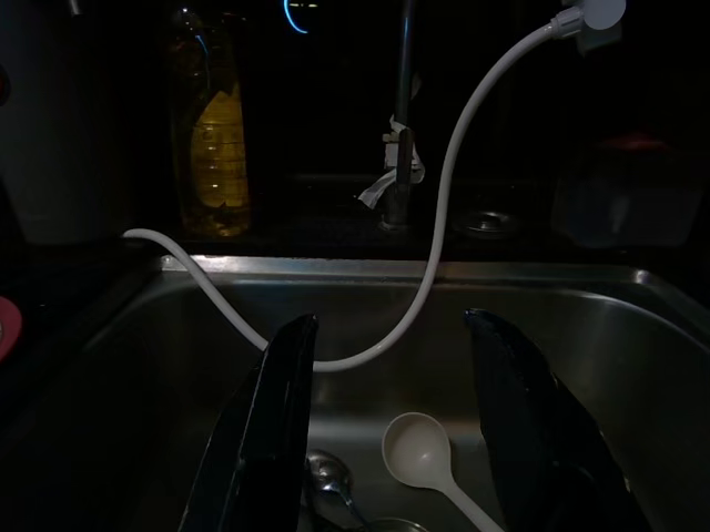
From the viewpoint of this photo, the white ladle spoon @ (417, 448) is 18.2 inches away.
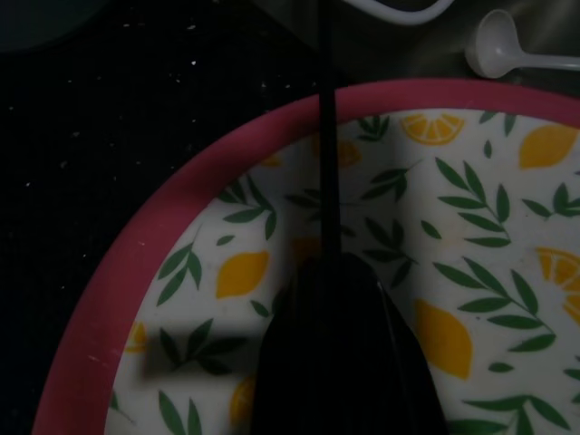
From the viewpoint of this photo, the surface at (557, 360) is 3.9 inches away.
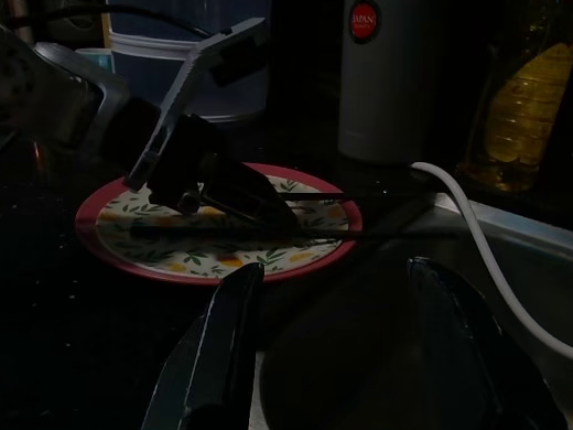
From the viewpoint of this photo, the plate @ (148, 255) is 12.1 inches away.
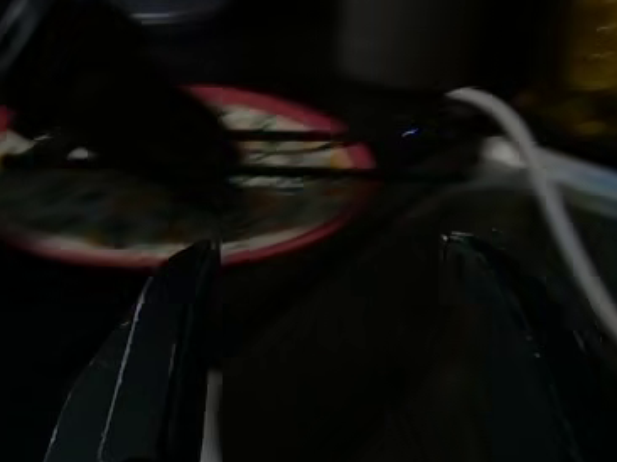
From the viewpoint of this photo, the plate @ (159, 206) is 12.4 inches away.
